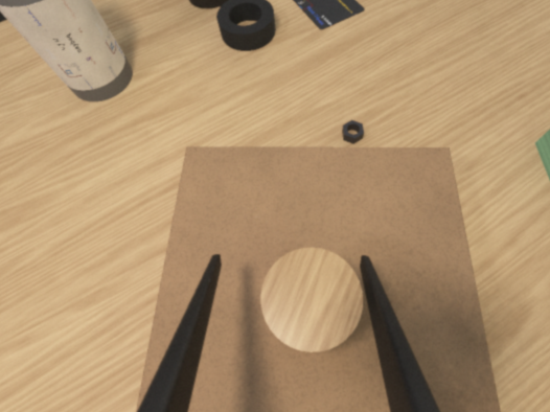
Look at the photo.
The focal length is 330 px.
Prompt: aligned with the box at (350, 222) within 1.8 centimetres? Answer yes or no.
Response: No.

Prompt: remaining end effector advance to the bottle at (54, 19)? Roughly is fine. Write numbers in words.
Response: Fifteen centimetres.

Prompt: In the left-right direction, how far is the roll of tape at (243, 14) from the fingers? Roughly is fine. Write numbers in words.
Response: Left by five centimetres.

Prompt: How far does the hand have to reach forward to get level with the box at (350, 222)? Roughly is fine. Write numbers in words.
Response: Five centimetres.

Prompt: Measure how far pixel (108, 365) is from the gripper's fingertips. Roughly is fine. Write numbers in words.
Response: Fifteen centimetres.

Prompt: I need the approach-axis distance from the fingertips to the nut at (352, 127). Roughly is fine. Write numbers in words.
Response: Fifteen centimetres.

Prompt: What left-right shift would put the TCP in line with the nut at (352, 127)? Roughly is fine. Write numbers in words.
Response: Right by five centimetres.

Prompt: Determine the left-right offset of the bottle at (54, 19) from the fingertips. Roughly is fine. Write numbers in words.
Response: Left by seventeen centimetres.

